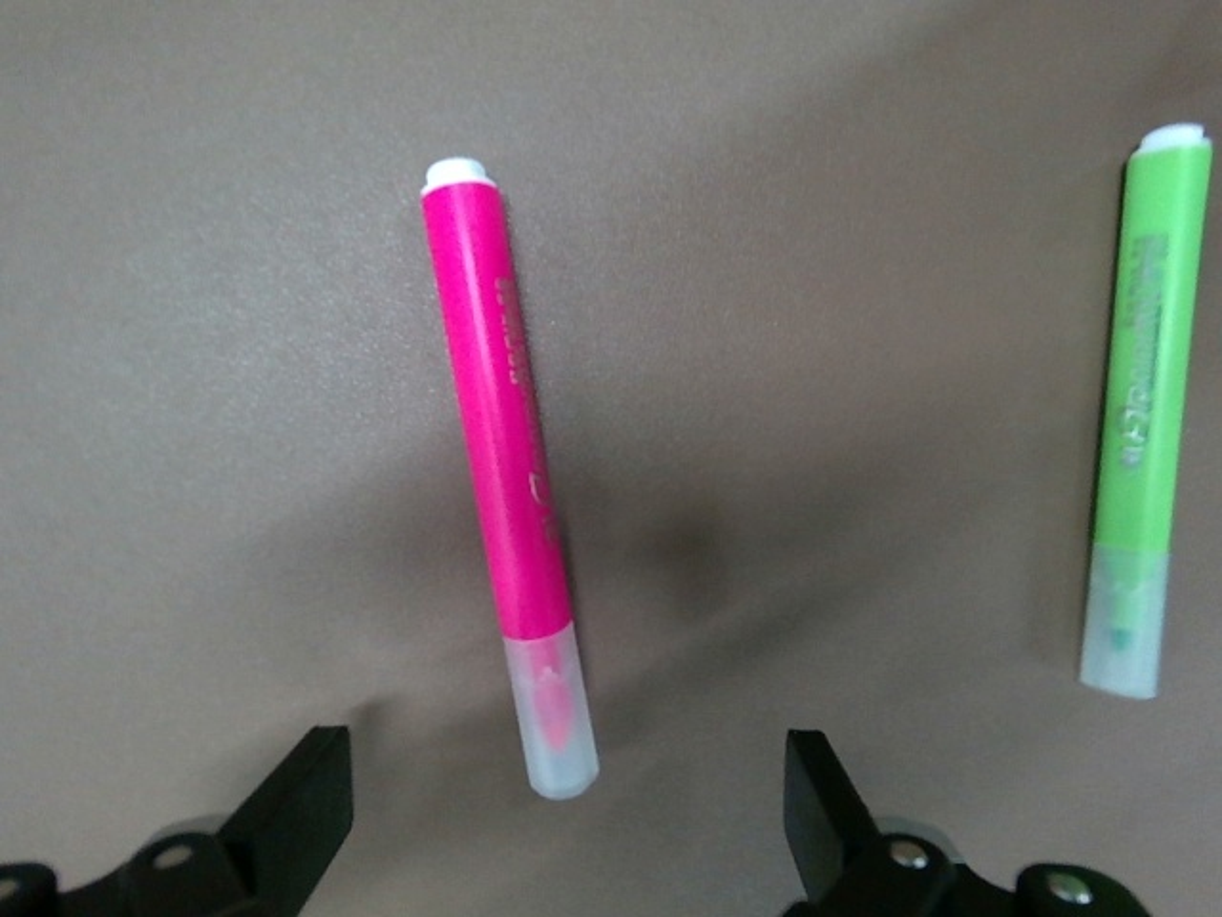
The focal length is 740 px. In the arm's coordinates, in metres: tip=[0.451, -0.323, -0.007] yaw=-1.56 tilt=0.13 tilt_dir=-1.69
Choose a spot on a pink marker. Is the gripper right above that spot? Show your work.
Pink marker: at (461, 199)
Where the gripper would land: (570, 746)
Gap right in the picture ≈ -0.019 m
Gap up in the picture ≈ 0.114 m
Picture right, in the arm's axes = (cos(yaw), sin(yaw)) = (cos(-1.56), sin(-1.56)) = (0.011, -1.000)
Picture up, in the arm's axes = (-sin(yaw), cos(yaw)) = (1.000, 0.011)
Move = gap right * picture right + gap up * picture up = -0.019 * (0.011, -1.000) + 0.114 * (1.000, 0.011) = (0.114, 0.020) m
Target = tip + move = (0.451, -0.323) + (0.114, 0.020) = (0.565, -0.303) m
Length of the move = sqrt(0.114^2 + 0.020^2) = 0.116 m
Lined up (within 0.02 m)? 0.116 >= 0.02, so no
